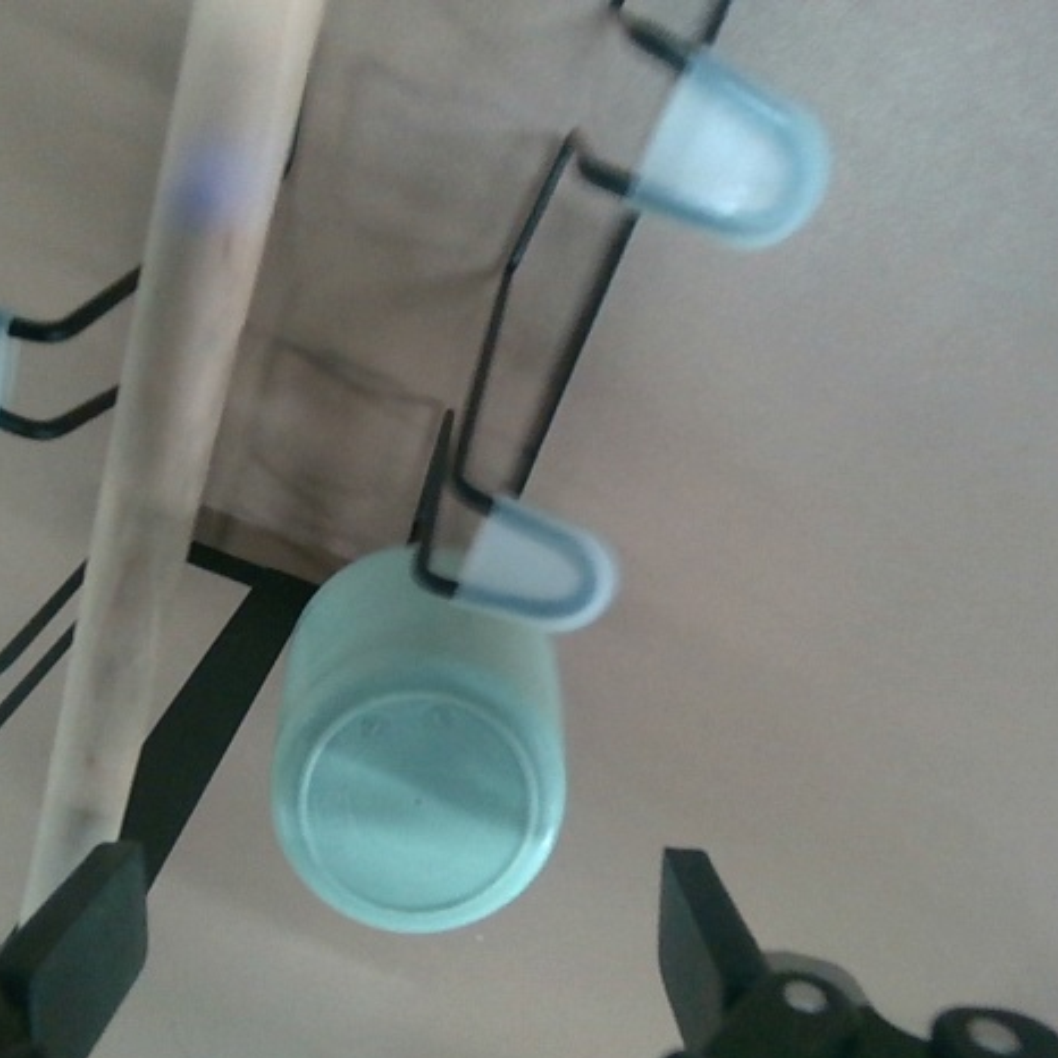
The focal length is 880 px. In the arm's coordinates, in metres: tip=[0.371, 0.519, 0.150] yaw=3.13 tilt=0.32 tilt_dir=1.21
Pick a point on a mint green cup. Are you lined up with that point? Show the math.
Mint green cup: pixel (416, 754)
Where the gripper would land: (420, 836)
Error right in the image ≈ 0.000 m
Error up in the image ≈ 0.016 m
Image right, in the arm's axes = (cos(yaw), sin(yaw)) = (cos(3.13), sin(3.13)) = (-1.000, 0.012)
Image up, in the arm's axes = (-sin(yaw), cos(yaw)) = (-0.012, -1.000)
Move = error right × image right + error up × image up = 0.000 × (-1.000, 0.012) + 0.016 × (-0.012, -1.000) = (0.000, -0.016) m
Goal = tip + move = (0.371, 0.519) + (0.000, -0.016) = (0.371, 0.503) m
Distance to move = √(0.000² + (-0.016)²) = 0.016 m
Lined up (within 0.02 m)? 0.016 < 0.02, so yes
